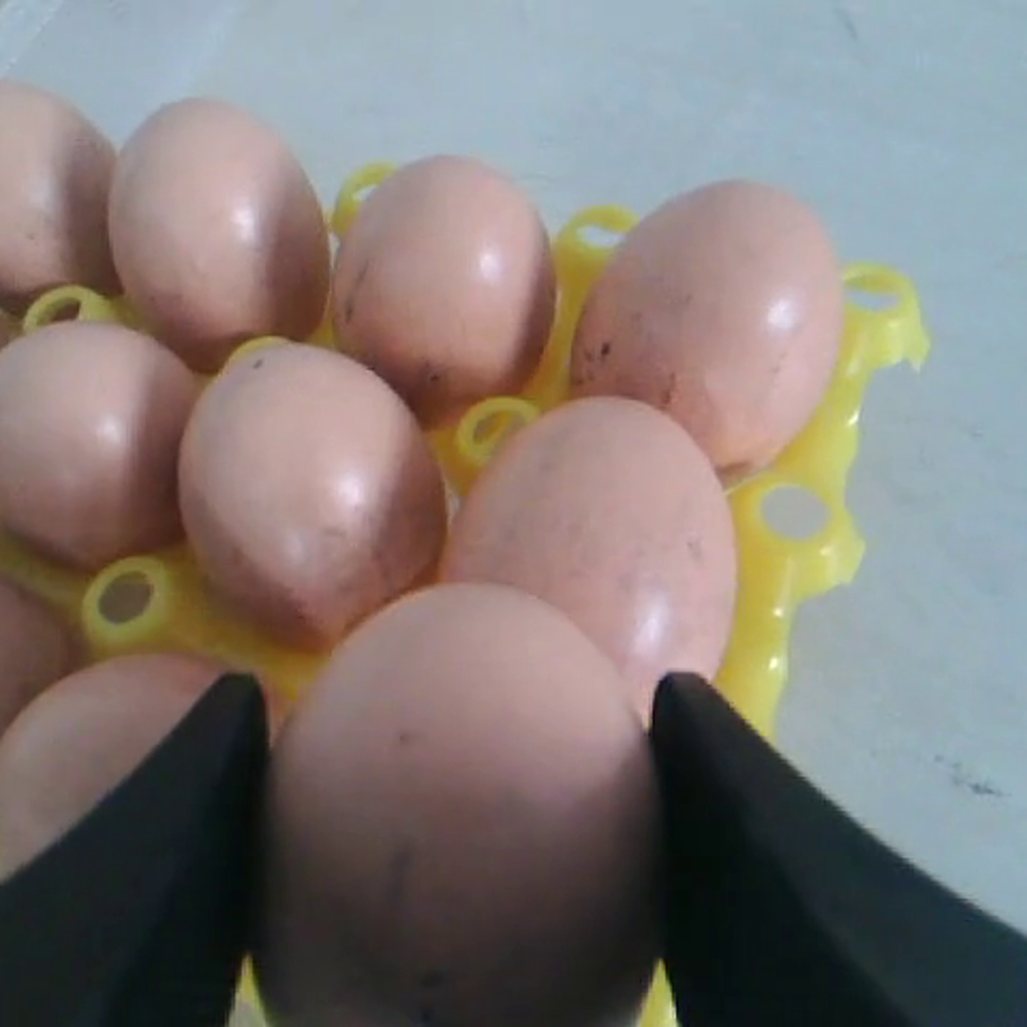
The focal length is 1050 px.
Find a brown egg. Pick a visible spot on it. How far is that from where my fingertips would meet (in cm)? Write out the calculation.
Where the fingertips would meet: pixel (460, 749), depth ≈ 12.0 cm
Brown egg: pixel (461, 833), depth ≈ 8.4 cm
Forward = object depth - fingertip depth = 8.4 - 12.0 = -3.6 cm
Right of the fingertips ≈ 0.0 cm
Down from the fingertips ≈ -0.3 cm
Total distance = √(forward² + right² + down²) = √((-3.6)² + 0.0² + (-0.3)²) = 3.6 cm
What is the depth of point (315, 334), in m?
0.217
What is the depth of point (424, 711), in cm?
8.9
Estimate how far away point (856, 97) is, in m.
0.265
